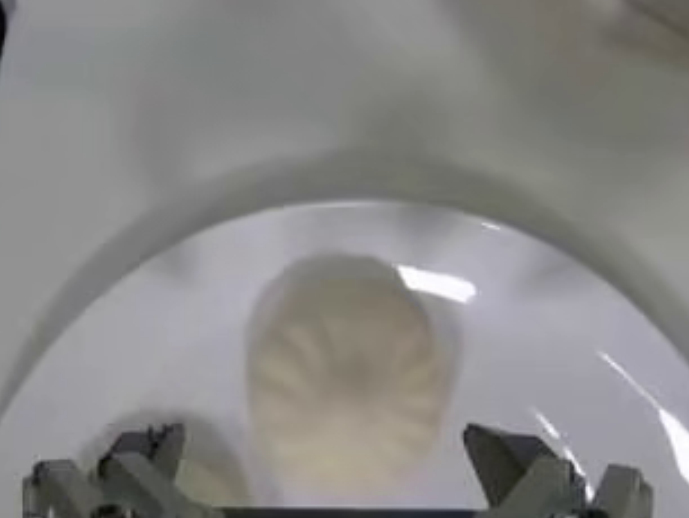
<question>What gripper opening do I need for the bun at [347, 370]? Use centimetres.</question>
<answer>8.6 centimetres.</answer>
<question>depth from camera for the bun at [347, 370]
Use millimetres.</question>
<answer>305 millimetres.</answer>
